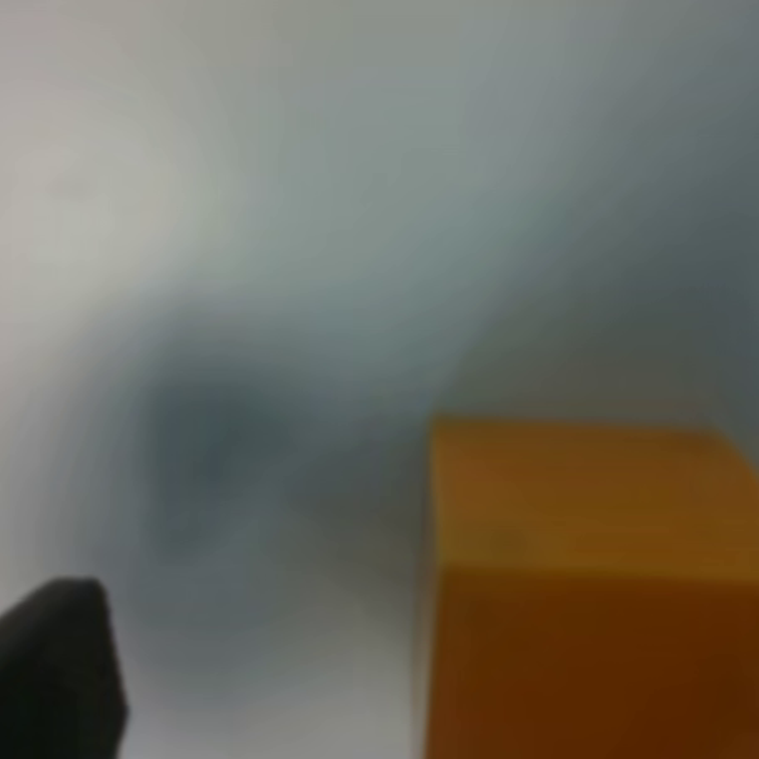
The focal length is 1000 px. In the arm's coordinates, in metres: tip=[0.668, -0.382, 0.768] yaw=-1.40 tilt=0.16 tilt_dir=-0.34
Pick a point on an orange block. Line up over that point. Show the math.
Orange block: pixel (626, 593)
Spot straight below the gripper: (494, 623)
Offset right in the picture ≈ 0.008 m
Offset up in the picture ≈ 0.016 m
Picture right, in the arm's axes = (cos(yaw), sin(yaw)) = (cos(-1.40), sin(-1.40)) = (0.170, -0.985)
Picture up, in the arm's axes = (-sin(yaw), cos(yaw)) = (0.985, 0.170)
Move = offset right × picture right + offset up × picture up = 0.008 × (0.170, -0.985) + 0.016 × (0.985, 0.170) = (0.017, -0.005) m
Goal = tip + move = (0.668, -0.382) + (0.017, -0.005) = (0.685, -0.387) m
Length of the move = √(0.017² + (-0.005)²) = 0.018 m
Already lined up (within 0.02 m)? 0.018 < 0.02, so yes
